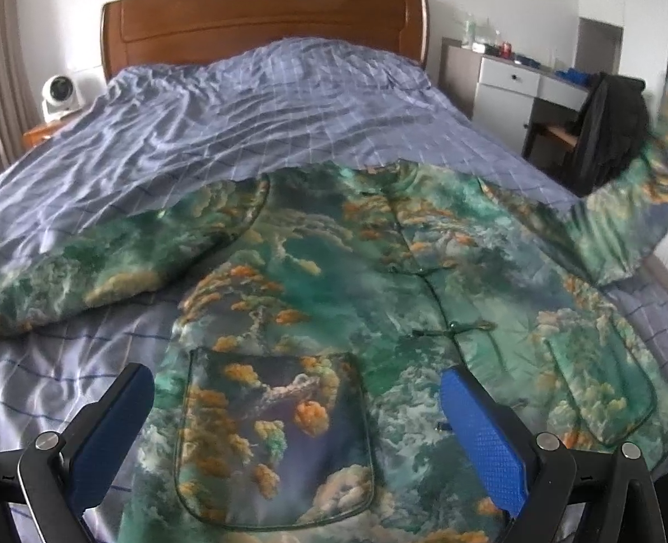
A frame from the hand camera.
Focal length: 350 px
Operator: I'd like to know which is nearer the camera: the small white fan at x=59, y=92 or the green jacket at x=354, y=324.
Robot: The green jacket
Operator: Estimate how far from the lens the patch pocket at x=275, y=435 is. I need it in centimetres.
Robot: 22.8 cm
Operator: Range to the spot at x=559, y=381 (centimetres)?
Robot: 27.1 cm
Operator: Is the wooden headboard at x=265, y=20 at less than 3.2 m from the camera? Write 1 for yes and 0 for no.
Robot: 1
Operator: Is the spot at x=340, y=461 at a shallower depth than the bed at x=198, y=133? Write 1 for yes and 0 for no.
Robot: 1
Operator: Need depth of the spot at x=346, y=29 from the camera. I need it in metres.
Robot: 1.549 m
